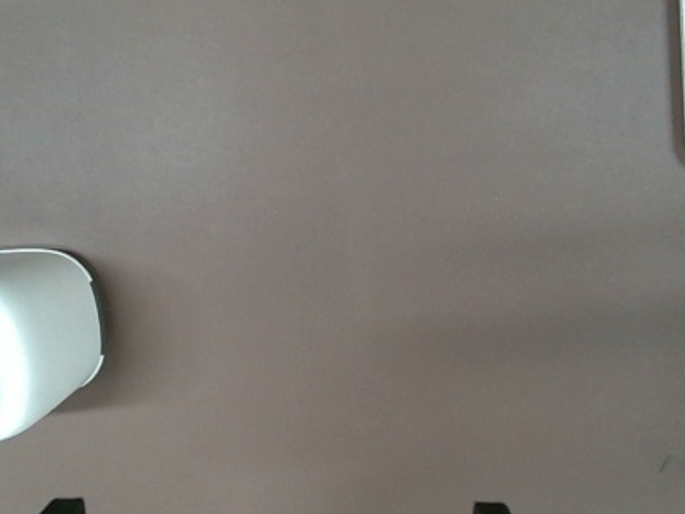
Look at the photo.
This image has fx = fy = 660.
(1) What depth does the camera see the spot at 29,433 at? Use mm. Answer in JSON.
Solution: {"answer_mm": 626}
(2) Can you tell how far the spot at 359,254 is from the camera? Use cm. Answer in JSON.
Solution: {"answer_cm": 61.4}
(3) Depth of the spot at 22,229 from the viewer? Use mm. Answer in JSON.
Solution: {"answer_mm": 602}
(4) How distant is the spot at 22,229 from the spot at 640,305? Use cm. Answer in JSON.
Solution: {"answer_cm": 58.6}
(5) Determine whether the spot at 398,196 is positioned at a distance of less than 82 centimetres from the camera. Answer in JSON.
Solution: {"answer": true}
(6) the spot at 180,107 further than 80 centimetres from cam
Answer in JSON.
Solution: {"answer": false}
